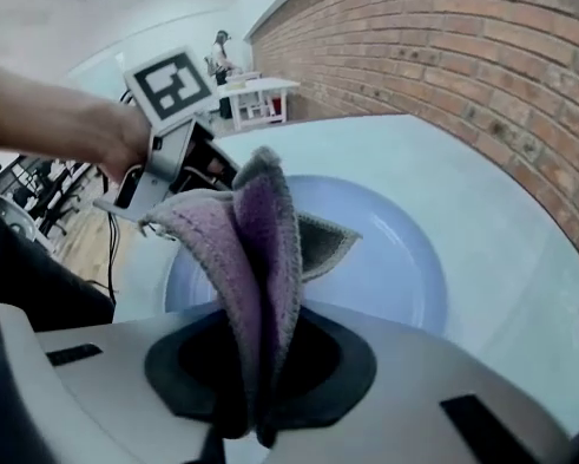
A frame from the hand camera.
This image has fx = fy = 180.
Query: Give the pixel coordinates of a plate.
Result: [388, 252]
